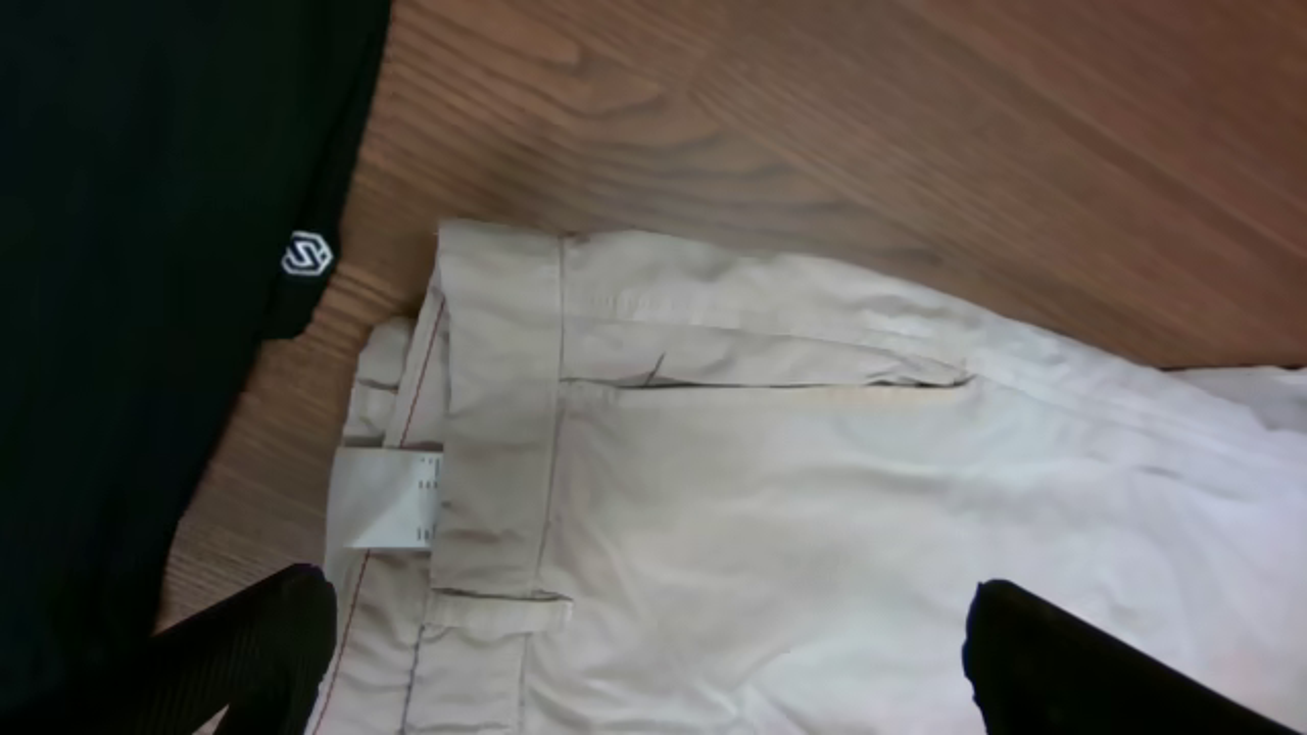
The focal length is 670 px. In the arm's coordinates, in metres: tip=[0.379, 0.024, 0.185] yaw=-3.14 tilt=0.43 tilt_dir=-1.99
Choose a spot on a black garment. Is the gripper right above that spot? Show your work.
Black garment: pixel (184, 119)
Going straight down, the gripper lands at: (570, 416)
Offset right in the image ≈ -0.140 m
Offset up in the image ≈ 0.112 m
Image right, in the arm's axes = (cos(yaw), sin(yaw)) = (cos(-3.14), sin(-3.14)) = (-1.000, -0.002)
Image up, in the arm's axes = (-sin(yaw), cos(yaw)) = (0.002, -1.000)
Move = offset right × image right + offset up × image up = -0.140 × (-1.000, -0.002) + 0.112 × (0.002, -1.000) = (0.140, -0.112) m
Target = tip + move = (0.379, 0.024) + (0.140, -0.112) = (0.519, -0.088) m
Distance to move = √(0.140² + (-0.112)²) = 0.179 m
Lined up (within 0.02 m)? 0.179 ≥ 0.02, so no
